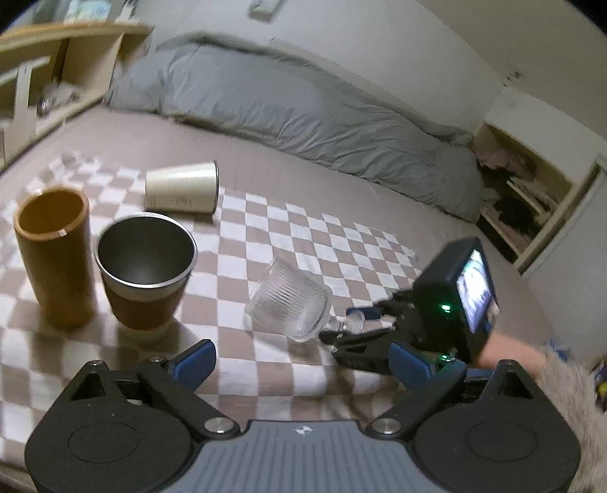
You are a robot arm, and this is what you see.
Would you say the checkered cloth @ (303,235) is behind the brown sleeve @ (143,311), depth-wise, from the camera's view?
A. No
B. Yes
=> B
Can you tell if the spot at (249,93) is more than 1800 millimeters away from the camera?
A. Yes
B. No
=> B
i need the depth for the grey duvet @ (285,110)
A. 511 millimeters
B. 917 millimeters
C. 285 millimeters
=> B
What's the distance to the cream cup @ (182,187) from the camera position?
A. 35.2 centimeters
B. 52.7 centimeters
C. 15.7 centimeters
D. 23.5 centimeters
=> A
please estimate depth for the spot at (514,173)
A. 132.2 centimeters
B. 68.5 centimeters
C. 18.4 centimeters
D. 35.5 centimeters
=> A
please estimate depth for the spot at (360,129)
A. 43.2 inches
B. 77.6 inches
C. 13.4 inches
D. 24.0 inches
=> A
